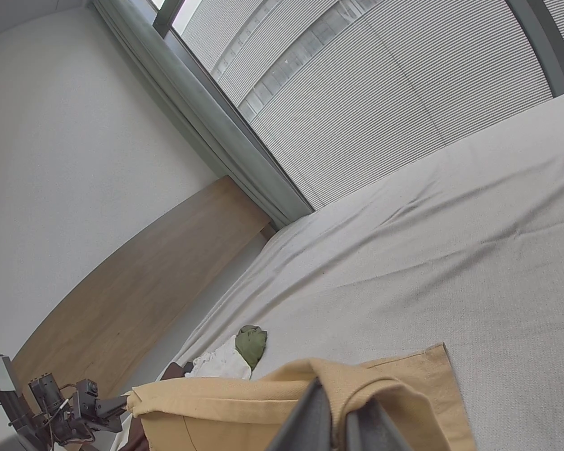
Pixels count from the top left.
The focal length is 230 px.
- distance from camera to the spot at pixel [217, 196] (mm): 1332
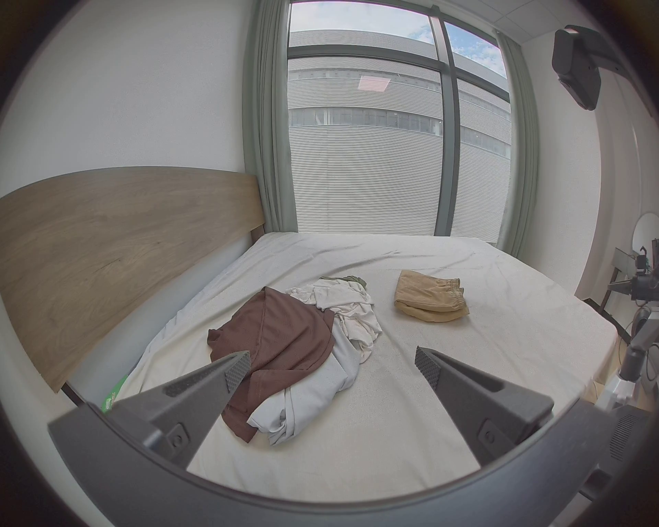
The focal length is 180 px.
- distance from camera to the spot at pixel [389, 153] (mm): 1286
